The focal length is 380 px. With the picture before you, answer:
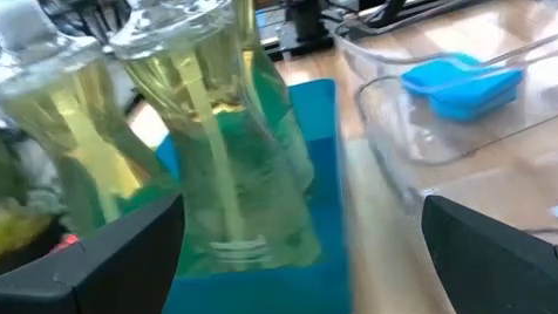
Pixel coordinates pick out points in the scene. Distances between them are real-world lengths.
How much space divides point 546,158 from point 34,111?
369 mm

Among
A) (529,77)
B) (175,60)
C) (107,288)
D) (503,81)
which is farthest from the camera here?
(529,77)

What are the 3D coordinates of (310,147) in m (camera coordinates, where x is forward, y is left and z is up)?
(0.441, -0.036, 0.012)

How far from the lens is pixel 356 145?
1.361 ft

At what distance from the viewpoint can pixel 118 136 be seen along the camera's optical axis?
0.225 metres

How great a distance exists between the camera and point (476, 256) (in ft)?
0.281

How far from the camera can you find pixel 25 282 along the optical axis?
0.188 feet

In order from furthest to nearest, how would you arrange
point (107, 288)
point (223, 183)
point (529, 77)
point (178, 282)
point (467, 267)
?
point (529, 77) → point (178, 282) → point (223, 183) → point (467, 267) → point (107, 288)

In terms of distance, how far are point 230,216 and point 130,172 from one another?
6.8 cm

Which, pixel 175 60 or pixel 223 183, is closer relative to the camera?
pixel 175 60

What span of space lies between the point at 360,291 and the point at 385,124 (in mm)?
218

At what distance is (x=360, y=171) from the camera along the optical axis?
375 millimetres

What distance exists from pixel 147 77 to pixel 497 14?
633 mm

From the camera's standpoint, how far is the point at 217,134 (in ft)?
0.642

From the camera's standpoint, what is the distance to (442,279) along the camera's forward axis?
9.9cm

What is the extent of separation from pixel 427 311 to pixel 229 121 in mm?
169

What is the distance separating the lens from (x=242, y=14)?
0.926 feet

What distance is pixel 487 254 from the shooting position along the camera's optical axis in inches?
3.23

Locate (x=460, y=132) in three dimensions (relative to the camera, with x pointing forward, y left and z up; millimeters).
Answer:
(375, -179, 24)

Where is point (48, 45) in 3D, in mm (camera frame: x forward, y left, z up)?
(196, 121, 59)

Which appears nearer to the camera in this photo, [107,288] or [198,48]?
[107,288]

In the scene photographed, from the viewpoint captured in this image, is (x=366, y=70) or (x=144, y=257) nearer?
(x=144, y=257)

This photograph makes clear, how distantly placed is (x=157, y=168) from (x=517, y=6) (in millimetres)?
647
